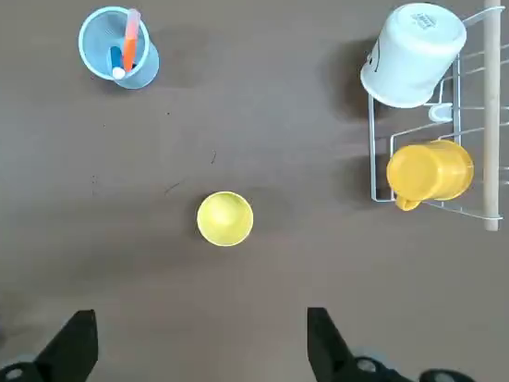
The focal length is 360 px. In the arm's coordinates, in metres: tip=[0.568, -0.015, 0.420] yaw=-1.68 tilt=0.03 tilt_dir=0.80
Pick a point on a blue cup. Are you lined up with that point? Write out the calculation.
Blue cup: at (103, 28)
Where the gripper would land: (226, 197)
Offset right in the picture: about -0.160 m
Offset up in the picture: about 0.233 m
Picture right, in the arm's axes = (cos(yaw), sin(yaw)) = (cos(-1.68), sin(-1.68)) = (-0.109, -0.994)
Picture up, in the arm's axes = (-sin(yaw), cos(yaw)) = (0.994, -0.109)
Move = offset right * picture right + offset up * picture up = -0.160 * (-0.109, -0.994) + 0.233 * (0.994, -0.109) = (0.249, 0.134) m
Goal = tip + move = (0.568, -0.015) + (0.249, 0.134) = (0.817, 0.119) m
Length of the move = sqrt(0.249^2 + 0.134^2) = 0.283 m
Lined up (within 0.02 m)? 0.283 >= 0.02, so no
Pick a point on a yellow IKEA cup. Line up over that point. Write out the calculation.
Yellow IKEA cup: at (436, 169)
Where the gripper would land: (226, 197)
Offset right in the picture: about 0.237 m
Offset up in the picture: about 0.045 m
Picture right, in the arm's axes = (cos(yaw), sin(yaw)) = (cos(-1.68), sin(-1.68)) = (-0.109, -0.994)
Picture up, in the arm's axes = (-sin(yaw), cos(yaw)) = (0.994, -0.109)
Move = offset right * picture right + offset up * picture up = 0.237 * (-0.109, -0.994) + 0.045 * (0.994, -0.109) = (0.019, -0.240) m
Goal = tip + move = (0.568, -0.015) + (0.019, -0.240) = (0.587, -0.255) m
Length of the move = sqrt(0.019^2 + (-0.240)^2) = 0.241 m
Lined up before the move (within 0.02 m)? 0.241 >= 0.02, so no
